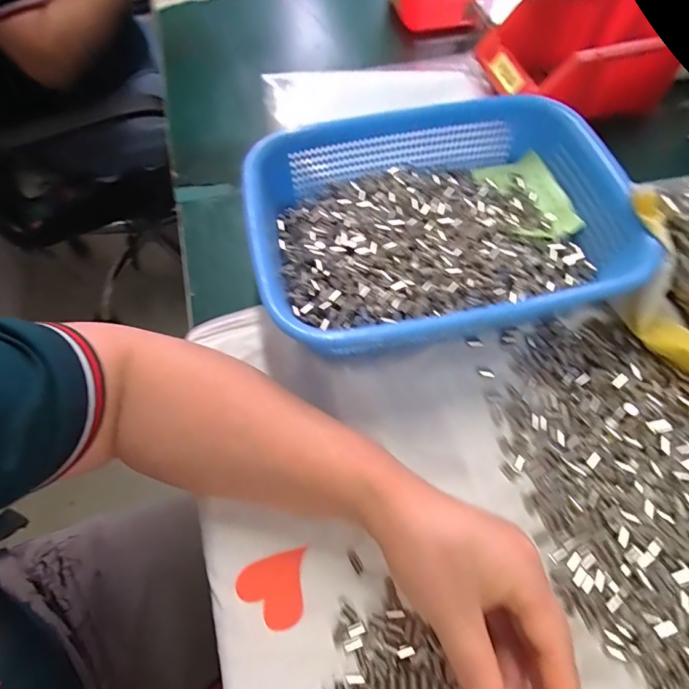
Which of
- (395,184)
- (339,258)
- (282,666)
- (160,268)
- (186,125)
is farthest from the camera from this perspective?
(160,268)

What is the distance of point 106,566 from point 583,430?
426 mm

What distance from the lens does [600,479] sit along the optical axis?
0.917 ft

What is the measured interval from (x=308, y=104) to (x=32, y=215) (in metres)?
0.71

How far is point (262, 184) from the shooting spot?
33.7 cm

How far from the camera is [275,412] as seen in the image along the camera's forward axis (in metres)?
0.25

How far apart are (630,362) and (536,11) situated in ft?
1.31

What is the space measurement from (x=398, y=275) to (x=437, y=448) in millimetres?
133

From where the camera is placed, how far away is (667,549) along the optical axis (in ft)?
0.83

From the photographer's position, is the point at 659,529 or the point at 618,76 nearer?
the point at 659,529

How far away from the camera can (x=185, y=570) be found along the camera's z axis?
406mm

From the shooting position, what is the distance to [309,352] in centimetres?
32.2

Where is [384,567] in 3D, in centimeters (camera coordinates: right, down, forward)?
(2.5, 14.3, 26.3)

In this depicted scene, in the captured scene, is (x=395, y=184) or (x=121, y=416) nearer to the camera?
(x=121, y=416)

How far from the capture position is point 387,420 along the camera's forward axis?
0.30 meters

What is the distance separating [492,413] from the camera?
0.31 metres

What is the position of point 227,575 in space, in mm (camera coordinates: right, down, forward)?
(-75, 148, 263)

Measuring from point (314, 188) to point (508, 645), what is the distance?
363 millimetres

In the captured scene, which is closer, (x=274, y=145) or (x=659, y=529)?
(x=659, y=529)

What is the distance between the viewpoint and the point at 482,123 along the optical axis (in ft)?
1.21

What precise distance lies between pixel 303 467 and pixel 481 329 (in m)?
0.18

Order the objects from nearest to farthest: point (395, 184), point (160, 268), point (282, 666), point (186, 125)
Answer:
point (282, 666), point (395, 184), point (186, 125), point (160, 268)

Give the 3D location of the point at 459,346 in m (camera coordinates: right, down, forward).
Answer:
(0.092, 0.002, 0.329)
